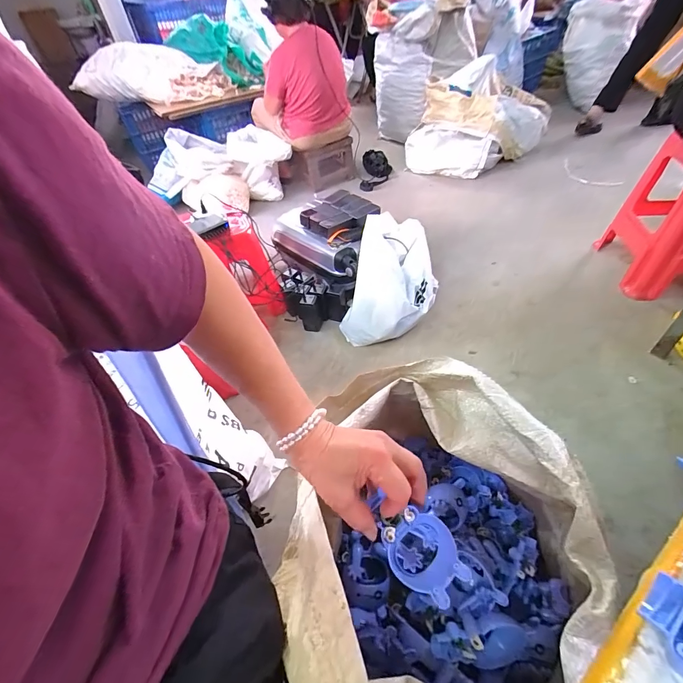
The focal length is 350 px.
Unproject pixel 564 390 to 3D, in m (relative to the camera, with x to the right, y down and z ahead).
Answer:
(0.635, 0.140, 1.009)

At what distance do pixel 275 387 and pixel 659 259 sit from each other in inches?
55.33

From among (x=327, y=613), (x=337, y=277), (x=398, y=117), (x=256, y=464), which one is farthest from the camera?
(x=398, y=117)

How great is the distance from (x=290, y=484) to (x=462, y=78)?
95.66 inches

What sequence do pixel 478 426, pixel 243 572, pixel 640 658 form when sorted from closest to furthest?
pixel 640 658
pixel 243 572
pixel 478 426

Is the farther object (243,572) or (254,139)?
(254,139)

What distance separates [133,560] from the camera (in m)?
0.23

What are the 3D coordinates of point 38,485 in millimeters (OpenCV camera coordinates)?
(-123, 58, 144)

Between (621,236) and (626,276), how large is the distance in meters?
0.27

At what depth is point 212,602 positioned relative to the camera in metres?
0.27

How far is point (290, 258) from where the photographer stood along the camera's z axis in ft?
4.59

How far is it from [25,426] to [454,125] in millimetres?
2398

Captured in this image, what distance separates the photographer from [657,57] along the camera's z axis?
6.288 ft

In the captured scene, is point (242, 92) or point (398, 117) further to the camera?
point (398, 117)

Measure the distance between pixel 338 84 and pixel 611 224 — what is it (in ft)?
4.51

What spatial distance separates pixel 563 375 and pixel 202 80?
2385 mm

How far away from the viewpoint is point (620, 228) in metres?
1.38

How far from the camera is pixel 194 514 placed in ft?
0.96

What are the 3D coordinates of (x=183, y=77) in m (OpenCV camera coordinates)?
(-0.878, -1.471, 1.968)

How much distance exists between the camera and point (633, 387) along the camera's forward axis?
99.3 centimetres

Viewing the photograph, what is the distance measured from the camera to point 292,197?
201.2 cm

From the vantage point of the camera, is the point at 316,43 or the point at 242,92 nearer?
the point at 316,43

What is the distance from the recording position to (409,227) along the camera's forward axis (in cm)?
117.4
